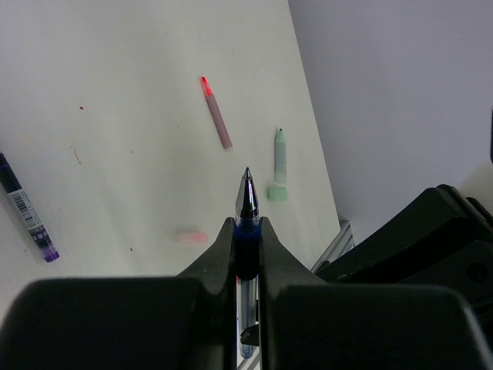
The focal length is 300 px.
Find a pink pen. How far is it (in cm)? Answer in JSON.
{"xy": [217, 116], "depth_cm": 41.7}
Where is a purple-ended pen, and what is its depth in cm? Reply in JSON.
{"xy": [26, 208], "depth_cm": 21.6}
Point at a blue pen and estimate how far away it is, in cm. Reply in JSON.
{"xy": [246, 196], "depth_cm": 10.2}
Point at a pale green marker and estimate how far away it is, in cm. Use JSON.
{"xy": [281, 152], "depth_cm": 54.9}
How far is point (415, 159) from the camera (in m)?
0.702
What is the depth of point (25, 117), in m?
0.230
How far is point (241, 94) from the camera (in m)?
0.481
